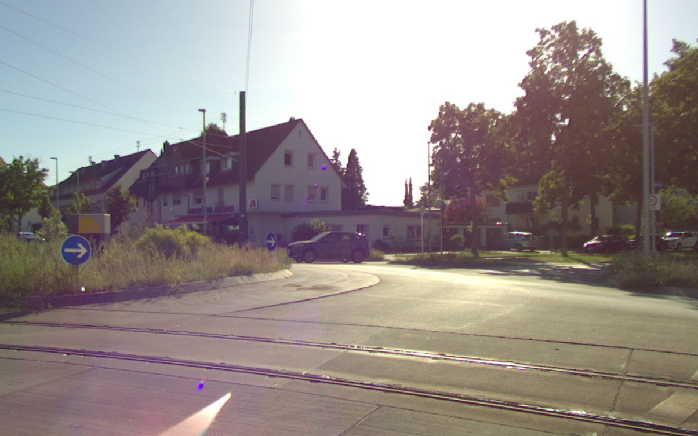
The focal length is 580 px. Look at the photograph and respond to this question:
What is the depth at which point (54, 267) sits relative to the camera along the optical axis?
10.8 m

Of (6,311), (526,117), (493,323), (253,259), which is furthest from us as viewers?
(526,117)

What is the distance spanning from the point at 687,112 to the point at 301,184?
87.9 ft

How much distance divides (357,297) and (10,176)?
2519 inches

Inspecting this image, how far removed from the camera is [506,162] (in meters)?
38.6

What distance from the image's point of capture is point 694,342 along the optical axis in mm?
7243

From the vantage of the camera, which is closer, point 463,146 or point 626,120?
point 626,120

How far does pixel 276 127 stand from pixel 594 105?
25.7 m

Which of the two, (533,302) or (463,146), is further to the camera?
(463,146)

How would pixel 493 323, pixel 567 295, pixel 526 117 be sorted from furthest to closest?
pixel 526 117
pixel 567 295
pixel 493 323

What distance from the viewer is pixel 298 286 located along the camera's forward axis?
12567mm

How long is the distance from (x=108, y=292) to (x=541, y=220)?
201ft

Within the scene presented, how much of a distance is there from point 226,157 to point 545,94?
2597 centimetres

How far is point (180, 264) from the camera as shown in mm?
12683

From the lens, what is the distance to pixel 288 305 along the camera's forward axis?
9.99 m

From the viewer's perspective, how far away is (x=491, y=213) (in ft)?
236

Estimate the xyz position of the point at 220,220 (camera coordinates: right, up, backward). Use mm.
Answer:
(-11035, -222, -48544)

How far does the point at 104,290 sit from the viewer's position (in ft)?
35.2

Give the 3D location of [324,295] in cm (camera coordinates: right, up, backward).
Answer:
(-51, -148, -1138)

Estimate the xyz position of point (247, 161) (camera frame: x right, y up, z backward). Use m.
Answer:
(-8.43, 4.56, -47.29)

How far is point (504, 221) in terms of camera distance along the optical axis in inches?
2776

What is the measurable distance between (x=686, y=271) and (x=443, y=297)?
7422 mm
